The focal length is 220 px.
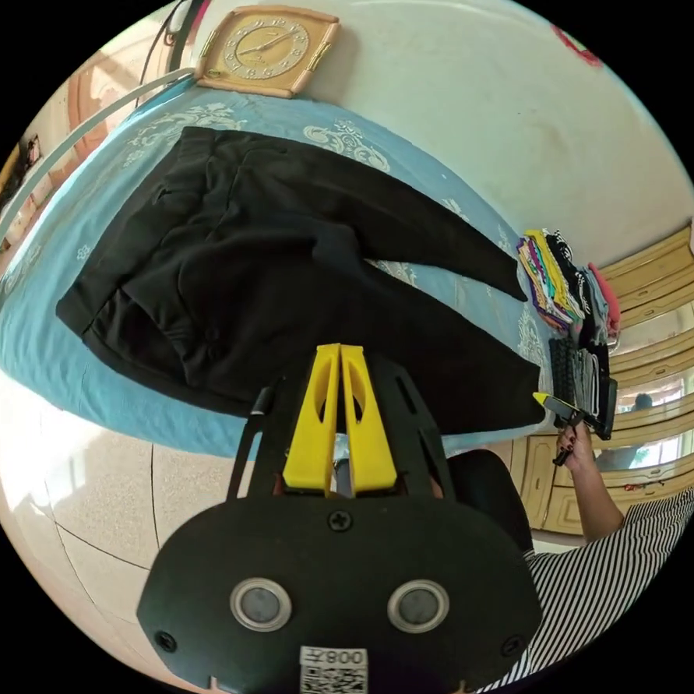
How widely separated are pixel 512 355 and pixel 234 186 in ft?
3.565

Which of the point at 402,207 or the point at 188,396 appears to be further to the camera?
the point at 402,207

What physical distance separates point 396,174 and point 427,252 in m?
0.409

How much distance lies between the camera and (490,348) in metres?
0.667

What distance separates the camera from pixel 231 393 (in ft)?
0.991

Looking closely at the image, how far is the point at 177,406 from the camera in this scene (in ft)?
0.873

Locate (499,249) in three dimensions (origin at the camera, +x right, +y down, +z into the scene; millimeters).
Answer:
(870, -562, 1007)

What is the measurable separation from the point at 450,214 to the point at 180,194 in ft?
3.256

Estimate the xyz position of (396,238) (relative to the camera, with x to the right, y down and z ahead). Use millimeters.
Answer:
(151, -326, 607)

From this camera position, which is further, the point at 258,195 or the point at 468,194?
the point at 468,194

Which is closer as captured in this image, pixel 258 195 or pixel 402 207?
pixel 258 195

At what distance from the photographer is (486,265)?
34.24 inches

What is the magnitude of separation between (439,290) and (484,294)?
0.319 meters

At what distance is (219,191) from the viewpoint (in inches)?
14.67

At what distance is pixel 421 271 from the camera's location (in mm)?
624

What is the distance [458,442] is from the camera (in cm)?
51.3

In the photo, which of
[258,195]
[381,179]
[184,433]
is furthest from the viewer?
[381,179]

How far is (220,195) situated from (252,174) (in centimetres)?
12.3

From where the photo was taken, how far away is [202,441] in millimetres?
280

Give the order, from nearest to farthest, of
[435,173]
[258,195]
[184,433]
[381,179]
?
[184,433], [258,195], [381,179], [435,173]

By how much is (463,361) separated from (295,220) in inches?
22.12

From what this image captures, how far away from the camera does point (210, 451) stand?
0.936 ft

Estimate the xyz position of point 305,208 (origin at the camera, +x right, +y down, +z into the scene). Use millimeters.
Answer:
(-99, -342, 474)
